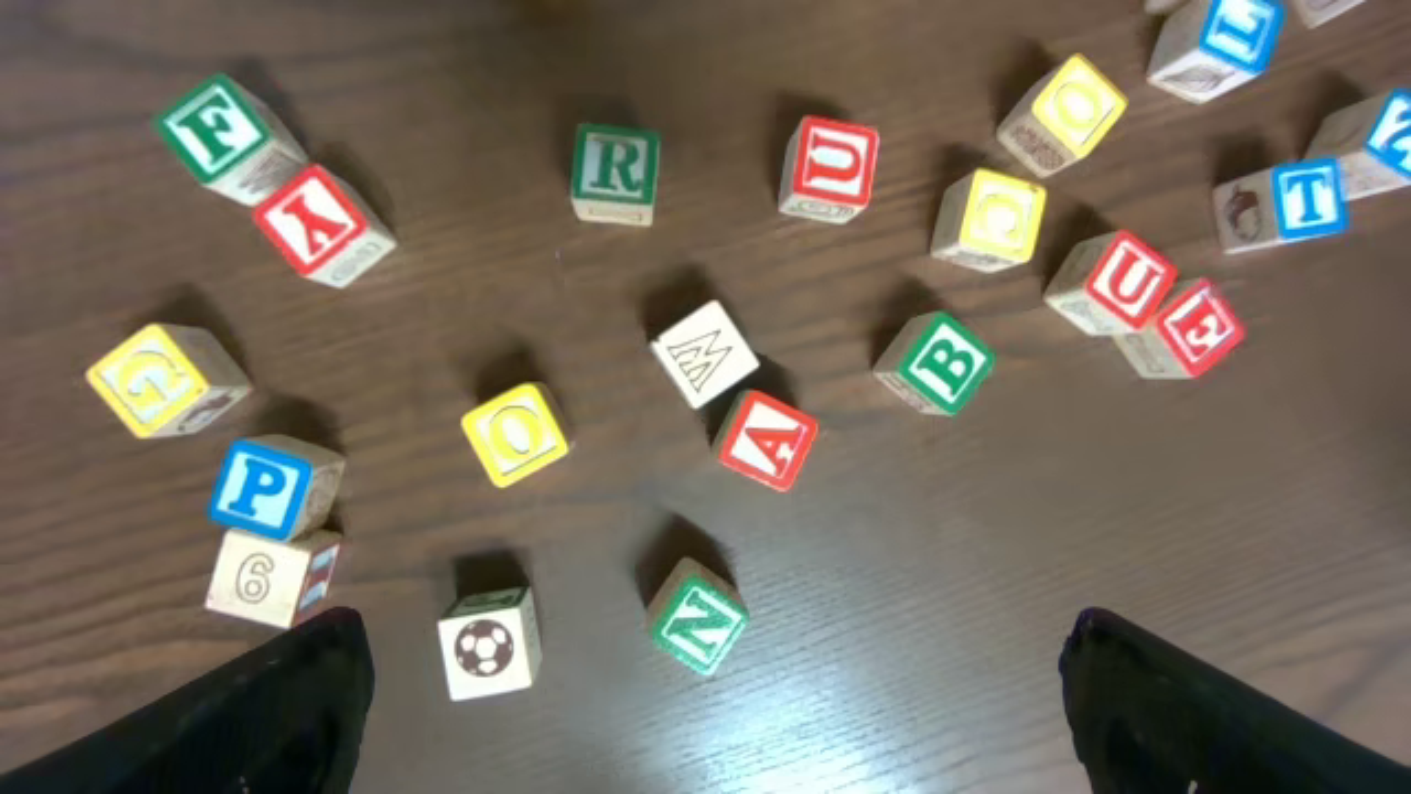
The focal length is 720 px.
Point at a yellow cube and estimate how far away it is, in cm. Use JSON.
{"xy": [512, 426], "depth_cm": 25.9}
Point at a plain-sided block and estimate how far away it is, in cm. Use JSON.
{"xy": [488, 629], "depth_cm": 26.0}
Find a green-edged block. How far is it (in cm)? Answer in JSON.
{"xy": [949, 362], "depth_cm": 27.3}
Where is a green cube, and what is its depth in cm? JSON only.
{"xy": [614, 151], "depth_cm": 26.0}
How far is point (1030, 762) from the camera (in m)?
0.313
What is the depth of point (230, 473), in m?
0.251
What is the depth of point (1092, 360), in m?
0.311
